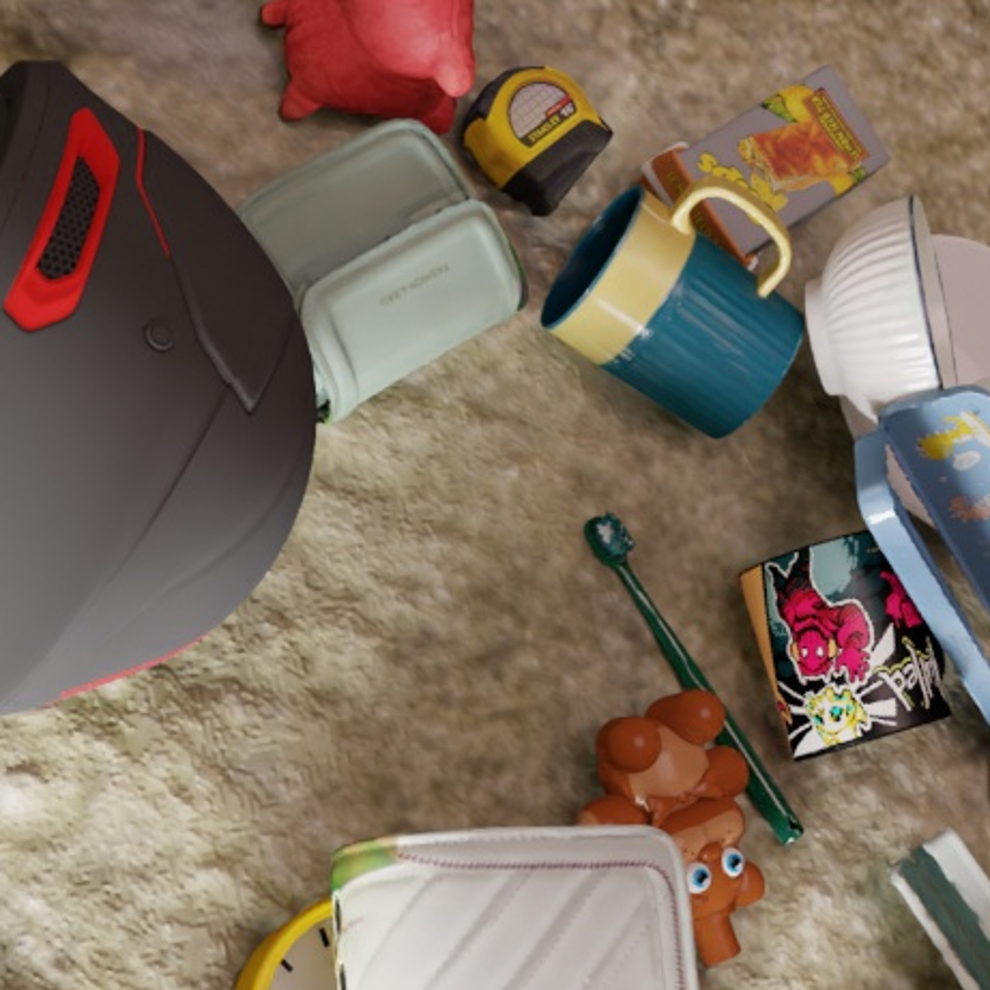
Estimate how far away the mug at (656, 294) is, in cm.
96.6
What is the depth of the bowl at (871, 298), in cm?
98.5
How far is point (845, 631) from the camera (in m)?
0.956
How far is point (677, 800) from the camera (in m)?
0.898
